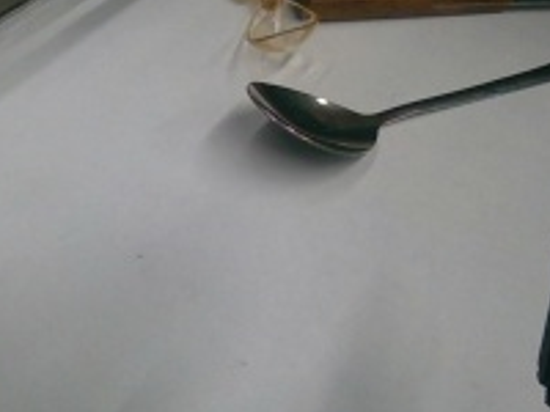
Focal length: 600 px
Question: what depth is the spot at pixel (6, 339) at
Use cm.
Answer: 13.4 centimeters

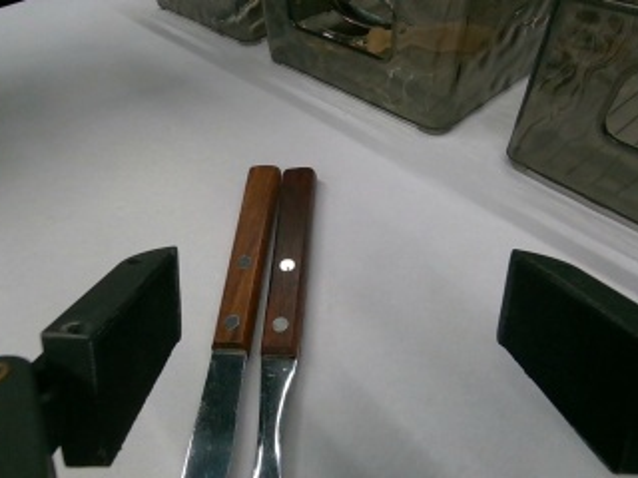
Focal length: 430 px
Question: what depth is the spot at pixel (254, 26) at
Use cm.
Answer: 32.0 centimeters

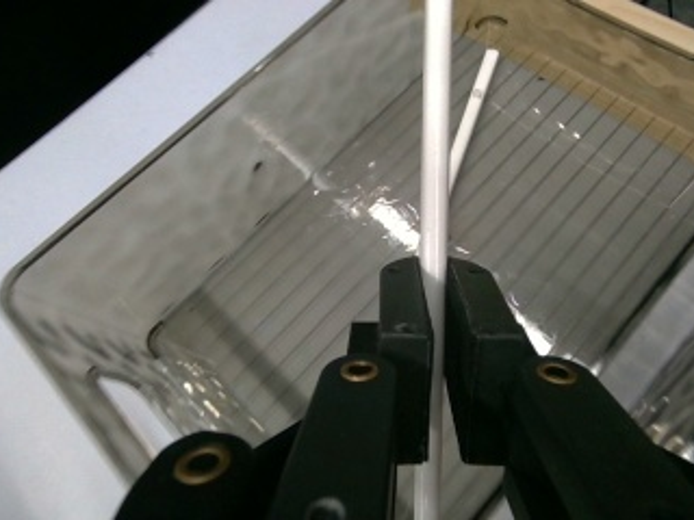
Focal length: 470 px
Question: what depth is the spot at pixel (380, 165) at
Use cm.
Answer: 23.6 centimeters

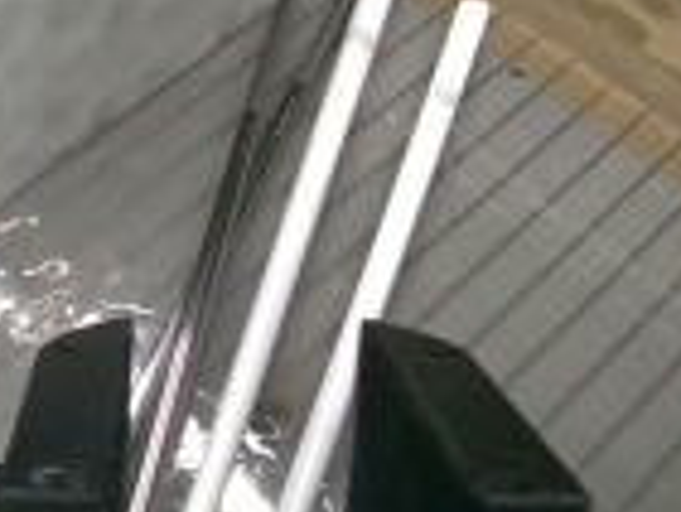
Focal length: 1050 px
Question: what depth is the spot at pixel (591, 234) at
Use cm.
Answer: 23.4 centimeters

